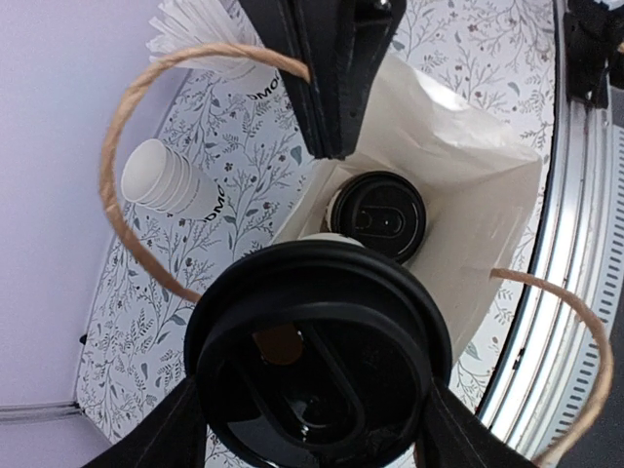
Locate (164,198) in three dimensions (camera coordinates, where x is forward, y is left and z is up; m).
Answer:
(0.397, 0.185, 0.040)

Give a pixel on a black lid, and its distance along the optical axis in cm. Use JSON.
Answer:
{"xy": [317, 356], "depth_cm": 8.5}

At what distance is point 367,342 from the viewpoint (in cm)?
8.1

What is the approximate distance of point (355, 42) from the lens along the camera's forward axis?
11.7 cm

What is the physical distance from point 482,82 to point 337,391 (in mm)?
485

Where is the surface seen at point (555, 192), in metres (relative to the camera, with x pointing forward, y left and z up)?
(0.343, -0.314, 0.047)

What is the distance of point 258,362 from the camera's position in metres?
0.087

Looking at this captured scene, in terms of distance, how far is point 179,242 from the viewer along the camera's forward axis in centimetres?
54.3

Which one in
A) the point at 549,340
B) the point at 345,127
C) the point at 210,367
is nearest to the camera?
the point at 210,367

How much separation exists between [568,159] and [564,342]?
0.235m

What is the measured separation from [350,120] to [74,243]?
2.185 feet

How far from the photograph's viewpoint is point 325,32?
0.090m

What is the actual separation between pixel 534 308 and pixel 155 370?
0.585 metres

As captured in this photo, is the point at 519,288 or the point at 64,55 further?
the point at 64,55

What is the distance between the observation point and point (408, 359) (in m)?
0.078

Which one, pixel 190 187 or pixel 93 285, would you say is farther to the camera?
pixel 93 285

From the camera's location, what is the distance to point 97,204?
58.9 centimetres

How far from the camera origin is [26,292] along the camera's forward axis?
478 millimetres
